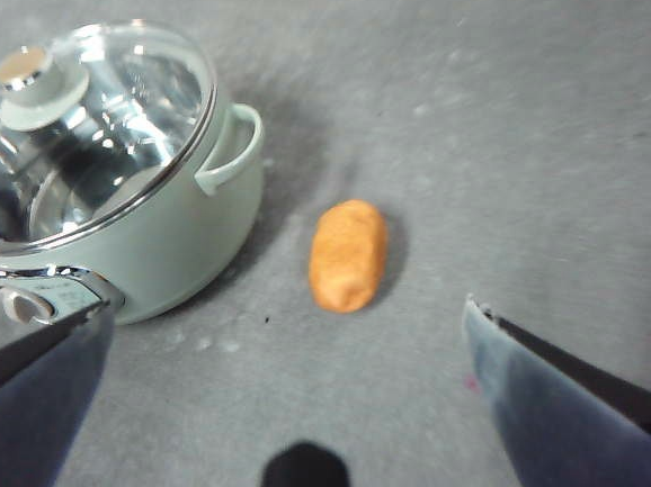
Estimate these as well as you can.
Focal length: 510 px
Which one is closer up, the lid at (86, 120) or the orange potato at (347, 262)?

The closer one is the orange potato.

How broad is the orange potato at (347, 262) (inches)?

Probably around 2.2 inches.

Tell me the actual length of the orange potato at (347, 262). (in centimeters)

My estimate is 8.6 centimeters.

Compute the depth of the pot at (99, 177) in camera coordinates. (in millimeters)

It's about 495 millimeters away.

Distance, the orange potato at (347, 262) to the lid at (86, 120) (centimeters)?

It's about 28.0 centimeters.

